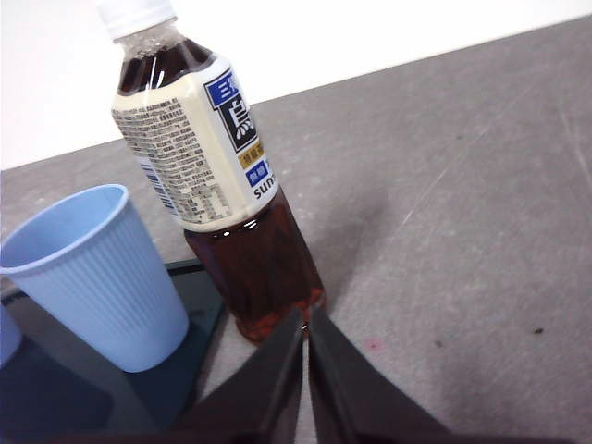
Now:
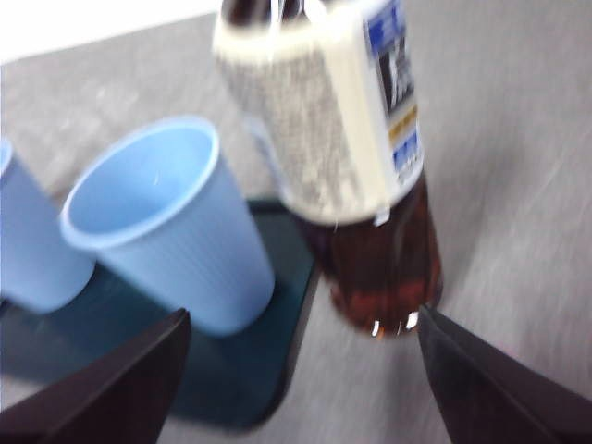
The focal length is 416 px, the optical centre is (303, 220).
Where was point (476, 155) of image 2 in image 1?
[355, 210]
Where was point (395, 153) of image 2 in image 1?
[247, 172]
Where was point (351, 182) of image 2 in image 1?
[217, 194]
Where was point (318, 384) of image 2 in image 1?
hidden
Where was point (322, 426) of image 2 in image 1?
hidden
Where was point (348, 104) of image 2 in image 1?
[202, 133]
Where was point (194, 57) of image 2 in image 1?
[130, 166]
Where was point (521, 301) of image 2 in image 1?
[385, 305]
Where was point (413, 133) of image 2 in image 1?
[261, 161]
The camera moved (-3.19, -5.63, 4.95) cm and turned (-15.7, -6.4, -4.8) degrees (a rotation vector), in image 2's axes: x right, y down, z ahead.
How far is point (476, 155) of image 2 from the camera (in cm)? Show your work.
Same point in image 1: (355, 210)
Lens distortion: small
Without the rotation = (355, 210) rotated by (15.7, 6.4, 4.8) degrees = (412, 98)
Disparity in x = 412 - 476 = -64 px
Pixels from centre = 412 - 303 = 109 px
Depth = (focal length · move right - pixels from centre · move ahead) / disparity = (416 · (-3.19) - 109 · 4.95) / (-64) = (-1327.04 - 539.55) / (-64) = -1866.59 / (-64) = 29.2 cm
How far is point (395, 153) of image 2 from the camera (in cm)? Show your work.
Same point in image 1: (247, 172)
Lens distortion: small
Without the rotation = (247, 172) rotated by (15.7, 6.4, 4.8) degrees = (301, 48)
Disparity in y = 48 - 153 = -105 px
Pixels from centre = 48 - 220 = -172 px
Depth = (focal length · move down - pixels from centre · move ahead) / disparity = (416 · (-5.63) - (-172) · 4.95) / (-105) = (-2342.08 - (-851.4)) / (-105) = -1490.68 / (-105) = 14.2 cm
